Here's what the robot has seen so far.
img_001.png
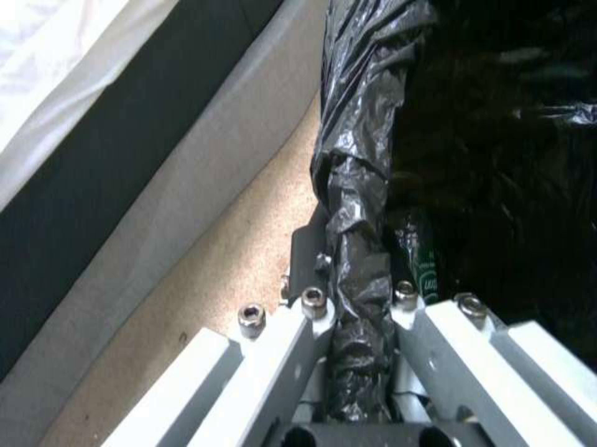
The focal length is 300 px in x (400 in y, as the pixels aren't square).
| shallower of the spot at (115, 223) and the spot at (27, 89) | the spot at (27, 89) |
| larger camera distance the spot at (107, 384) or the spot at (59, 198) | the spot at (107, 384) |
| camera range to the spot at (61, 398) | 0.637 metres |
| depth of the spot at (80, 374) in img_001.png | 0.644 metres |
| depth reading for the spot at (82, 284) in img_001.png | 0.565 metres |
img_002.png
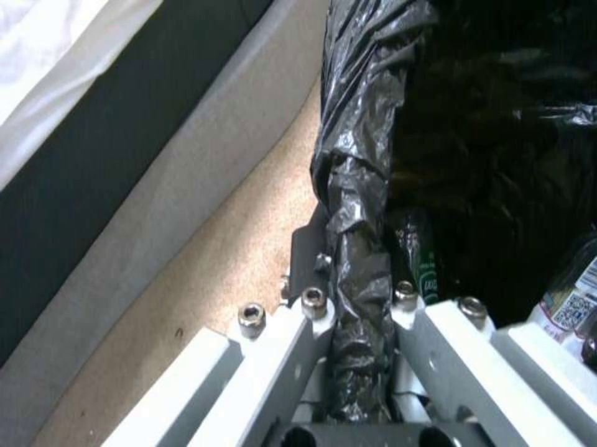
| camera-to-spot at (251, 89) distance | 0.627 metres |
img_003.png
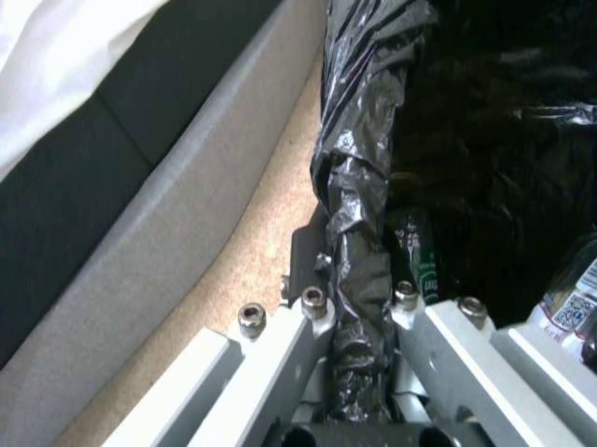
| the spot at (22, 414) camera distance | 0.487 metres |
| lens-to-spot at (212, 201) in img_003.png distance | 0.566 metres |
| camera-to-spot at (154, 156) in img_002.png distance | 0.516 metres |
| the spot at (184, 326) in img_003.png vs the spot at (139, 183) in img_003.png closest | the spot at (139, 183) in img_003.png |
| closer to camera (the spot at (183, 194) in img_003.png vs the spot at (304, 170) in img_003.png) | the spot at (183, 194) in img_003.png |
